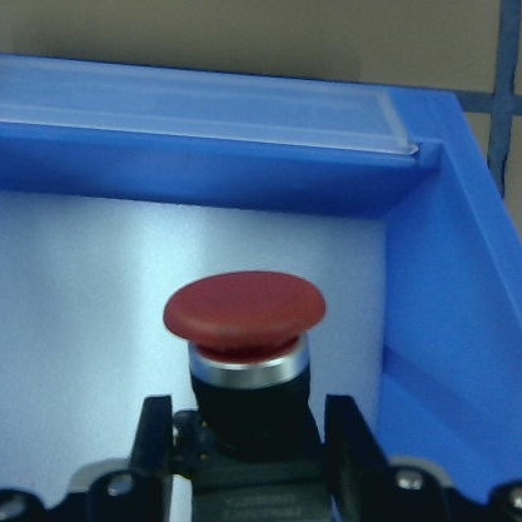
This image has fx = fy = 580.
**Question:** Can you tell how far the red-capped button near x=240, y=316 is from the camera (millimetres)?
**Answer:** 137 millimetres

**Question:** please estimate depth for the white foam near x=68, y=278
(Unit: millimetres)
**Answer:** 234 millimetres

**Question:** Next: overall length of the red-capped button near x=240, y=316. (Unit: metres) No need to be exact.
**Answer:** 0.04 metres

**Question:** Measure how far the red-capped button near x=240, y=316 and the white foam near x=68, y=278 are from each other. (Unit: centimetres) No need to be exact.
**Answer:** 12 centimetres

